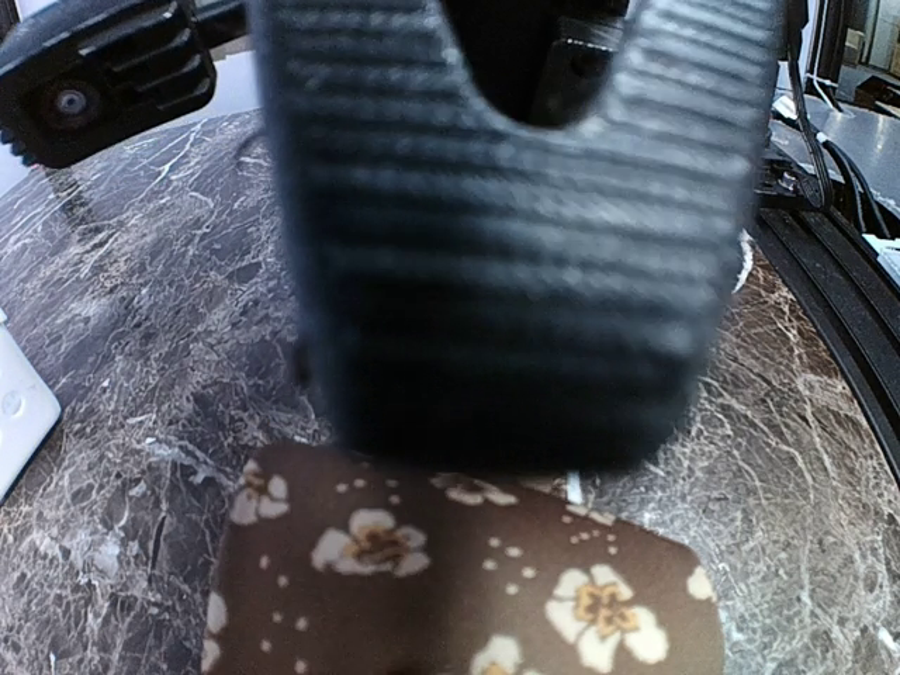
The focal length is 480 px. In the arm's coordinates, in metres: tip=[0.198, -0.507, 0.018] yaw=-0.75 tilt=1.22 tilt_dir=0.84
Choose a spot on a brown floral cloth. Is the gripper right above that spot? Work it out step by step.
Brown floral cloth: at (360, 568)
Where the gripper would land: (452, 608)
Offset right in the image: about -0.005 m
Offset up in the image: about -0.014 m, after correcting for the viewing angle (in raw pixels, the point is above the landing spot)
Image right, in the arm's axes = (cos(yaw), sin(yaw)) = (cos(-0.75), sin(-0.75)) = (0.732, -0.682)
Image up, in the arm's axes = (-sin(yaw), cos(yaw)) = (0.682, 0.732)
Move = offset right * image right + offset up * image up = -0.005 * (0.732, -0.682) + (-0.014) * (0.682, 0.732) = (-0.013, -0.007) m
Goal = tip + move = (0.198, -0.507) + (-0.013, -0.007) = (0.185, -0.514) m
Distance to move = sqrt((-0.013)^2 + (-0.007)^2) = 0.015 m
Lined up (within 0.02 m)? 0.015 < 0.02, so yes
